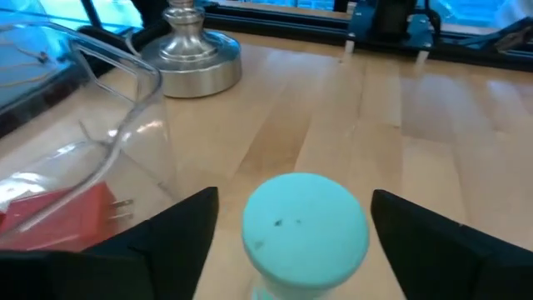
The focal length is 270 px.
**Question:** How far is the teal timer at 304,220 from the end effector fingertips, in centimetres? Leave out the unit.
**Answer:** 1.8

